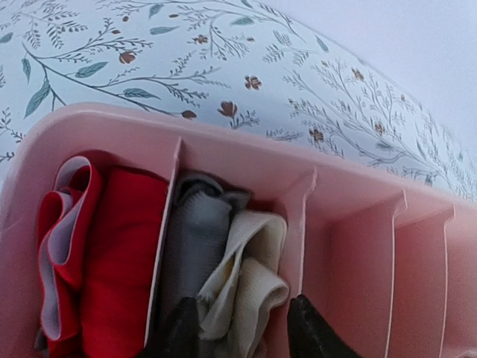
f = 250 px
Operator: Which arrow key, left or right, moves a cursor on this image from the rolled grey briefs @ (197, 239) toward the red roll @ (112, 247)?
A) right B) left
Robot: B) left
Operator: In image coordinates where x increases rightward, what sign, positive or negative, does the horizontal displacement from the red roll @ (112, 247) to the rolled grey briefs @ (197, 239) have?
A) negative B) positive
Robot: B) positive
